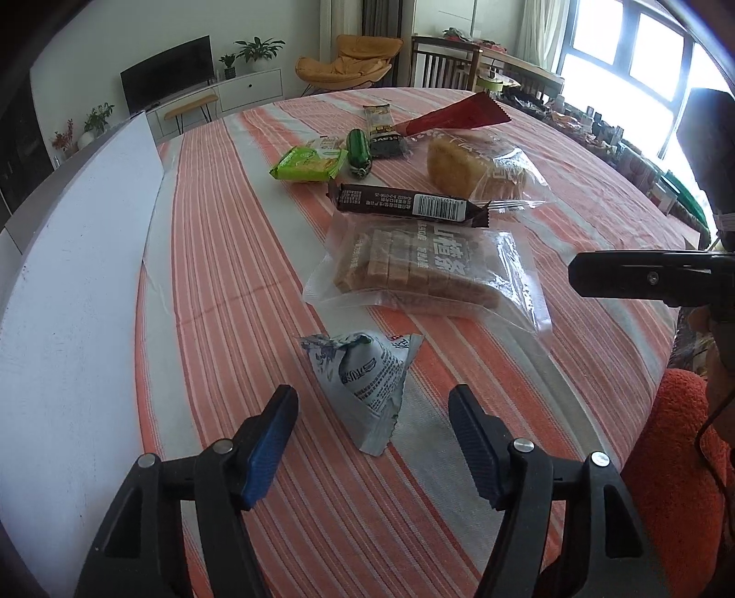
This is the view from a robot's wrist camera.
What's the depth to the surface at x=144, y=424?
11 centimeters
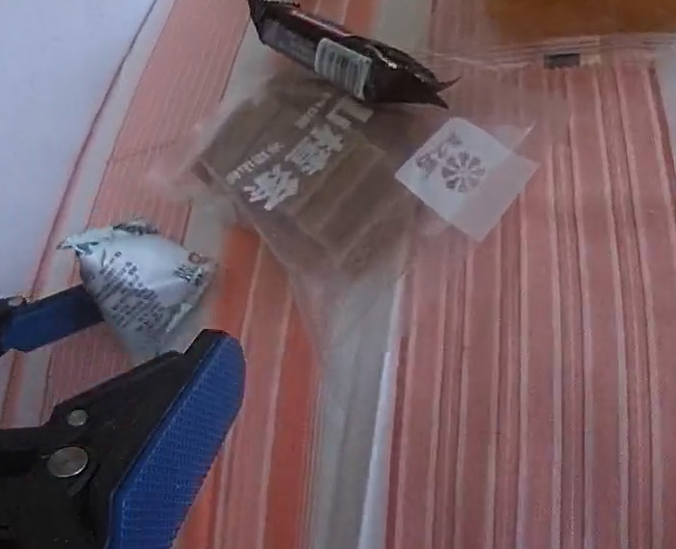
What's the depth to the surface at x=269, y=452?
19 centimeters
